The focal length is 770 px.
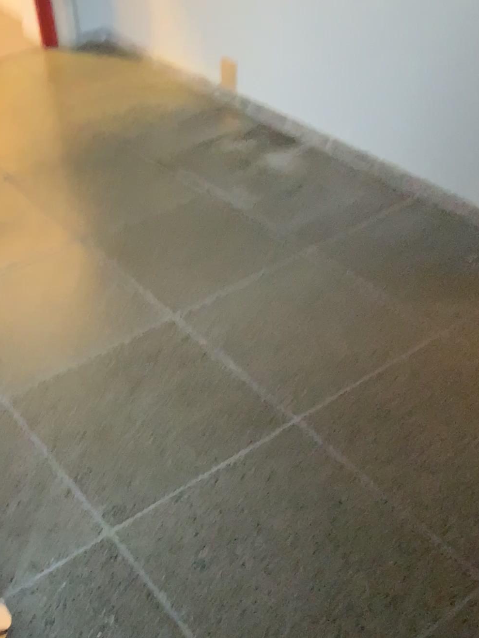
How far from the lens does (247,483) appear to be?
7.24ft

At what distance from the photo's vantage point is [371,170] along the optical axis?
3.57m

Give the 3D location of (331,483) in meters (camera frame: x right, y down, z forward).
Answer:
(0.26, 0.47, 2.19)

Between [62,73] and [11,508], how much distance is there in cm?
335

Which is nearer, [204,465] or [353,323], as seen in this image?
[204,465]

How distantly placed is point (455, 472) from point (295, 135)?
220 centimetres

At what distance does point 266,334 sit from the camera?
273 centimetres

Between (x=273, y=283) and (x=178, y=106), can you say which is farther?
(x=178, y=106)

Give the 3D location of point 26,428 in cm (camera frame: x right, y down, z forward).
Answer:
(-67, 35, 240)

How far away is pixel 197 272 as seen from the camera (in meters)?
3.05

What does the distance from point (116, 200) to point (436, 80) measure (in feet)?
4.75

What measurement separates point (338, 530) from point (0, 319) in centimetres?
150

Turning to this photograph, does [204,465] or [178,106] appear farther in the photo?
[178,106]

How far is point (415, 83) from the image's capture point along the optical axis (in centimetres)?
321

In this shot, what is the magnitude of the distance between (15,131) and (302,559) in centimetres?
301

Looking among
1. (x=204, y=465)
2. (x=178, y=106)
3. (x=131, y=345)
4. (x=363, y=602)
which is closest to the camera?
(x=363, y=602)

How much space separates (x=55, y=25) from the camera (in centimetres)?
494

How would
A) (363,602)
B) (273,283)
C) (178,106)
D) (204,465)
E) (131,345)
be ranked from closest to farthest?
(363,602) → (204,465) → (131,345) → (273,283) → (178,106)

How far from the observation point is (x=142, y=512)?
2.14m

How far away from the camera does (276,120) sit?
4.00m

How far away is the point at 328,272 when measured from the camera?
302cm

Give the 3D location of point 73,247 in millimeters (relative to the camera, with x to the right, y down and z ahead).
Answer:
(-691, -298, 3216)

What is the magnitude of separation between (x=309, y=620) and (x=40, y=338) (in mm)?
1427
